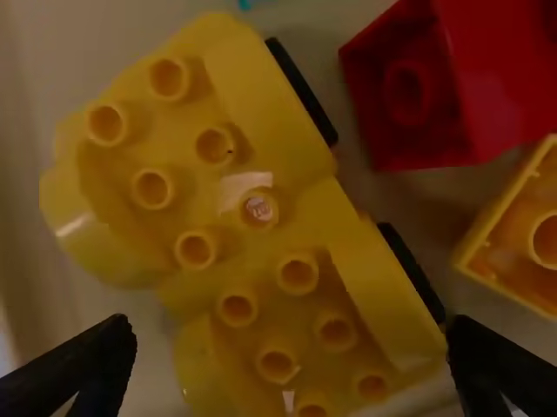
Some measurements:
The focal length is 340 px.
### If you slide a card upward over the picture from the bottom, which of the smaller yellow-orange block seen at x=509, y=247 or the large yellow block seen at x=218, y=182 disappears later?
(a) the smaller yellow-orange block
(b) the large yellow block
(b) the large yellow block

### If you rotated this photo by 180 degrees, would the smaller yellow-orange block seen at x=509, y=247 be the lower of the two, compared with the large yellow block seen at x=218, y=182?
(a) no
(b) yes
(a) no

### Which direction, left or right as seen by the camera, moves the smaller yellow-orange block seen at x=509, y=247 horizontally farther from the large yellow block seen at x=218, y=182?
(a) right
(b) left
(a) right

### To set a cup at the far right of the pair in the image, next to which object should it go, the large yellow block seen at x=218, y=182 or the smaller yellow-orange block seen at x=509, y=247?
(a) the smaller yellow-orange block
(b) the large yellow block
(a) the smaller yellow-orange block

